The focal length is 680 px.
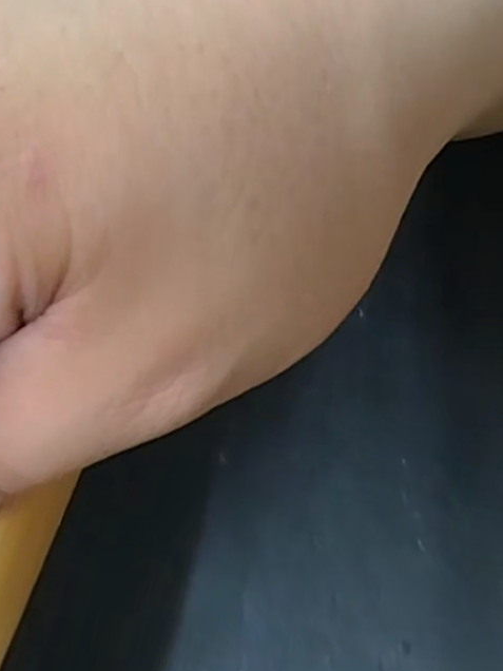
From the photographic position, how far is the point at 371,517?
18.4 centimetres

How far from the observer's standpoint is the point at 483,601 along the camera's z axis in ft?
0.581

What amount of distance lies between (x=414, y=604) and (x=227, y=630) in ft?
0.151

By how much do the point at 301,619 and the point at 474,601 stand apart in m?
0.043

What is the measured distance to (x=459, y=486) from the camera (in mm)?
188

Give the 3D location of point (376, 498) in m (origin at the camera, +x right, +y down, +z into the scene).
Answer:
(0.033, 0.042, 0.186)

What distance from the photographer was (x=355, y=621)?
172mm

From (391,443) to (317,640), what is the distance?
53mm

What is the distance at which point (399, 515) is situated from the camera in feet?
0.604

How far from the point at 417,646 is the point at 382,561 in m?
0.019

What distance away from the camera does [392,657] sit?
0.555 feet

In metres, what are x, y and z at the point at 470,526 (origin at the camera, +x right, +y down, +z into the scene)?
(0.056, 0.048, 0.183)

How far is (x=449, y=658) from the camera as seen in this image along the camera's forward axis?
0.170 meters

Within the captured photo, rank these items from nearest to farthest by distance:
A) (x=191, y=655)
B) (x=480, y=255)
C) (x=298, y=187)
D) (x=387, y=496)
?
(x=298, y=187) < (x=191, y=655) < (x=387, y=496) < (x=480, y=255)

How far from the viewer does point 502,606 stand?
177mm

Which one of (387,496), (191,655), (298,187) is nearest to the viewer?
(298,187)

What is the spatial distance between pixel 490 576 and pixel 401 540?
0.023 metres

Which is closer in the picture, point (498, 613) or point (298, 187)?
point (298, 187)

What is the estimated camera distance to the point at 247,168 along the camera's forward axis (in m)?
0.080

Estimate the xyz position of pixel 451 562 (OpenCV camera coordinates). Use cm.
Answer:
(5.0, 5.6, 18.0)

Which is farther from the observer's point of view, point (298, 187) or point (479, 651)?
point (479, 651)

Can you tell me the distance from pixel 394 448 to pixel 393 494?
12mm
